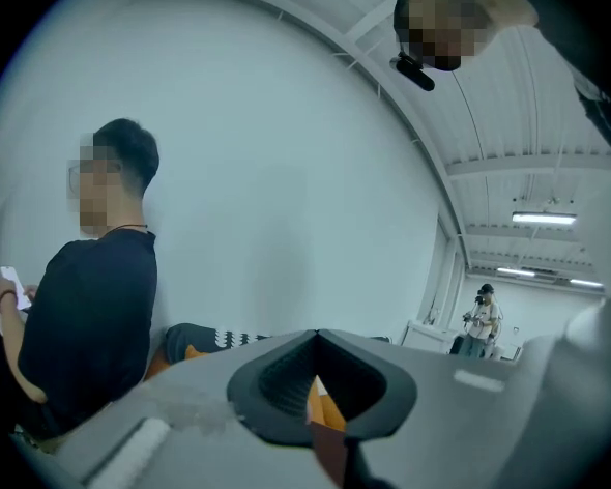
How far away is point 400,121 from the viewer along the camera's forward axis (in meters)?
1.222

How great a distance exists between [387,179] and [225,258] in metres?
1.171

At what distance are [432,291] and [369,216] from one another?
8.378 feet

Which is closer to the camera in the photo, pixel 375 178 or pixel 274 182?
pixel 274 182

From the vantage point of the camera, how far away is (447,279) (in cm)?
236.4

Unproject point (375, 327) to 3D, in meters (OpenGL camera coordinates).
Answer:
(0.515, -0.615, -1.003)

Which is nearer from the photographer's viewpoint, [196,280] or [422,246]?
[196,280]

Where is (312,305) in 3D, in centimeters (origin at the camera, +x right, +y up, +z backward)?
(3.2, -29.5, -72.6)

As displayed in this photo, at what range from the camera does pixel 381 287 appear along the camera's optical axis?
3.332 feet

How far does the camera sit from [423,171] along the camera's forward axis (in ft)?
4.730

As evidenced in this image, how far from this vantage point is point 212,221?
52.2 centimetres

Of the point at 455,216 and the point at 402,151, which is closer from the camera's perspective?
the point at 402,151

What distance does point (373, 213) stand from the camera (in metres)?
0.951

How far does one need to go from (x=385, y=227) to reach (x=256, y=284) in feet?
3.011

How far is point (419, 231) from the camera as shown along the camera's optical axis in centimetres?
135.4

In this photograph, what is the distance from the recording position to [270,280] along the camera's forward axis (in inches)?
24.73

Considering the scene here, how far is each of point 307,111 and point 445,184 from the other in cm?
209.6
